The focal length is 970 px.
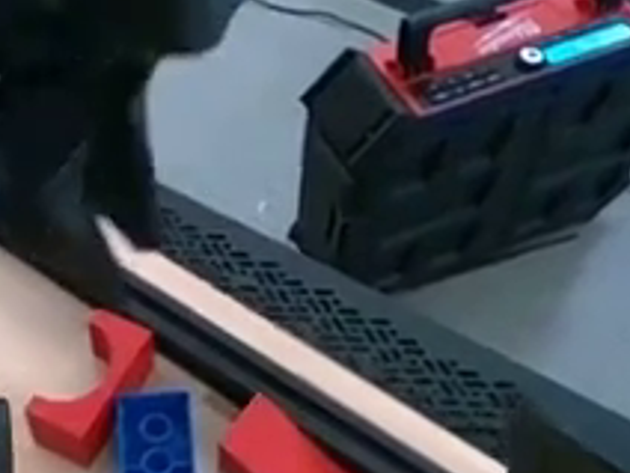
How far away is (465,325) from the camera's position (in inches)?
59.18

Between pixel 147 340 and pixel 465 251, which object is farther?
pixel 465 251

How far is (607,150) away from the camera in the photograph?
4.885 feet

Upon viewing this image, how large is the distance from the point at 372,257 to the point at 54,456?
100.8 cm

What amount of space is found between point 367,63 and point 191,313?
85.0 centimetres

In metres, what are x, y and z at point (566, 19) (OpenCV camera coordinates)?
(0.322, -0.284, 1.340)

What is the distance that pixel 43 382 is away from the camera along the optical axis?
432 millimetres

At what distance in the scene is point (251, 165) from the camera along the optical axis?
1676 mm

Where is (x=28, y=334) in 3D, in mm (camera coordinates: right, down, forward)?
(-139, 47, 447)

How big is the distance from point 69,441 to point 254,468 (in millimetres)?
78

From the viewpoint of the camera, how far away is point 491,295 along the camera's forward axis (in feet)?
5.076

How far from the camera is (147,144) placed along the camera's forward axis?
32.0 centimetres

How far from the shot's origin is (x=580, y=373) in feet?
4.836

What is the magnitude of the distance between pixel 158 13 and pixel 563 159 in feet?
4.130

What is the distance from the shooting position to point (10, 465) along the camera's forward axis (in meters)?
0.100

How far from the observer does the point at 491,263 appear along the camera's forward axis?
5.170ft

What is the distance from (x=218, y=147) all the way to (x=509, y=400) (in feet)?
3.350

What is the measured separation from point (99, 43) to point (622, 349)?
1.364 meters

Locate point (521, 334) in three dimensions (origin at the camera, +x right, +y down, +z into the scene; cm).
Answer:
(30.4, 15.0, 150.9)
